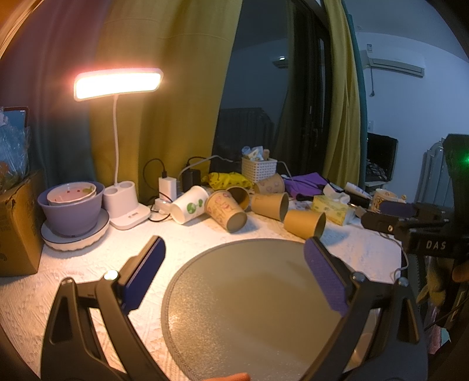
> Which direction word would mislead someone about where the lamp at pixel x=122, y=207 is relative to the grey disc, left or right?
right
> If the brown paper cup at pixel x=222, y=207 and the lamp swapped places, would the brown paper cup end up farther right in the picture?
no
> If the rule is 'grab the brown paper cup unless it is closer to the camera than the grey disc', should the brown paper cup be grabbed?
yes
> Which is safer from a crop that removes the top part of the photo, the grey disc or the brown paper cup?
the grey disc
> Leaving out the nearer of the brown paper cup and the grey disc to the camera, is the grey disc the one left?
no
